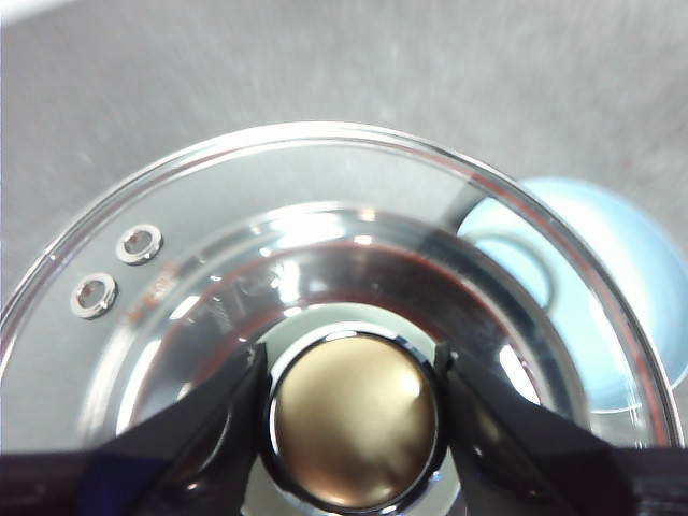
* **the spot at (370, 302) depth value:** 197 millimetres.
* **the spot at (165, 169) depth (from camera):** 189 millimetres.
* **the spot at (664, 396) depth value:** 156 millimetres.
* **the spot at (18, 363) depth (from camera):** 257 millimetres.
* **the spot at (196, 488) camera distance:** 84 millimetres.
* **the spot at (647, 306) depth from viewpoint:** 430 millimetres.
